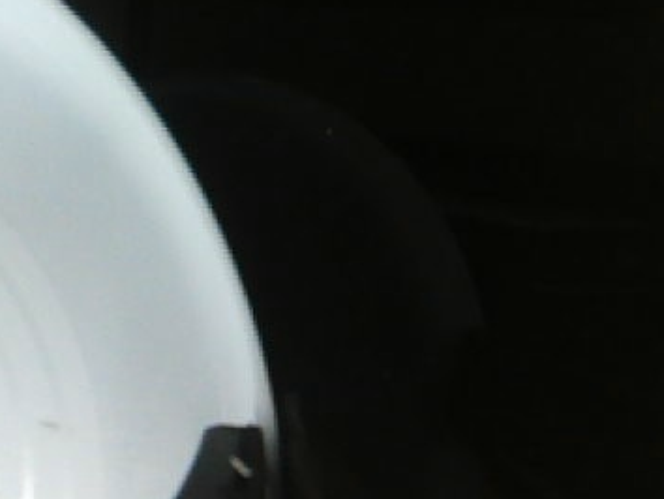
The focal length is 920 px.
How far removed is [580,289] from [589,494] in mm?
36

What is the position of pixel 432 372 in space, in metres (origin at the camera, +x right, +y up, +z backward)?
(0.019, -0.024, -0.180)

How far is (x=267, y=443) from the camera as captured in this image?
0.346ft

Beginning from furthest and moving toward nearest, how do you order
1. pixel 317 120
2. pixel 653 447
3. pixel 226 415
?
pixel 317 120 > pixel 653 447 > pixel 226 415

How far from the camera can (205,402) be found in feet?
0.404

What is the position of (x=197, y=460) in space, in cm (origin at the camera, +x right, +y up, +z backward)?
(-1.5, -2.3, -10.2)

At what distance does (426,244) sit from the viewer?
0.181 meters

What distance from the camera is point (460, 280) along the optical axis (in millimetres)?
179

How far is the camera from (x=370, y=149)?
185mm

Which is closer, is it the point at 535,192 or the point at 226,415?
the point at 226,415

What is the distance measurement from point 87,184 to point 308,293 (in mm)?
71

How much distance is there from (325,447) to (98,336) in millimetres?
42

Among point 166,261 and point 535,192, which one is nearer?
point 166,261

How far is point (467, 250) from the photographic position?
0.179 m

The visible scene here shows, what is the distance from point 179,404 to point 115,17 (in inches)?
4.40

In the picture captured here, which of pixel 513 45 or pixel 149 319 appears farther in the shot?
pixel 513 45

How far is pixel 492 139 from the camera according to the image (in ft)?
0.583

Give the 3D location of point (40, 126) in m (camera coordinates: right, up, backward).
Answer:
(-0.041, 0.017, -0.128)

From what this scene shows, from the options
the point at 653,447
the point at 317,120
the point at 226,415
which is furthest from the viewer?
the point at 317,120

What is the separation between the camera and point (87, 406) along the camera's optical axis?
0.429ft

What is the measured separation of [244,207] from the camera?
0.633 feet
